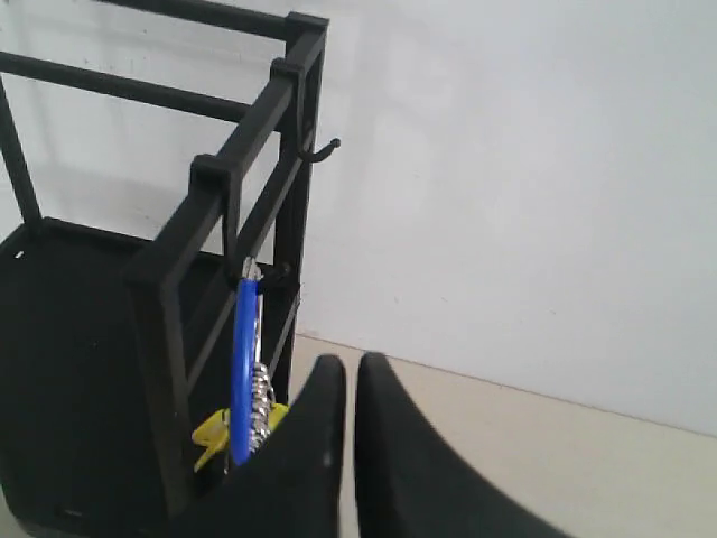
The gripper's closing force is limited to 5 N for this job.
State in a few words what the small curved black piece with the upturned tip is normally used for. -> Hanging things on
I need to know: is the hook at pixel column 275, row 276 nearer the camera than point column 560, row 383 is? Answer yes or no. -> Yes.
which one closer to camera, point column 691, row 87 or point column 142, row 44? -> Point column 691, row 87.
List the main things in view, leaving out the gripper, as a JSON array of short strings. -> ["black rack with rails", "black hooks", "long blue object", "silver coiled object", "yellow object", "white wall"]
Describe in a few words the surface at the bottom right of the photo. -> A plain, pale beige flat surface
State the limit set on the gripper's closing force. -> The closing force is limited to 5 N.
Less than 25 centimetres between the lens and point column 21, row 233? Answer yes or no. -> No.
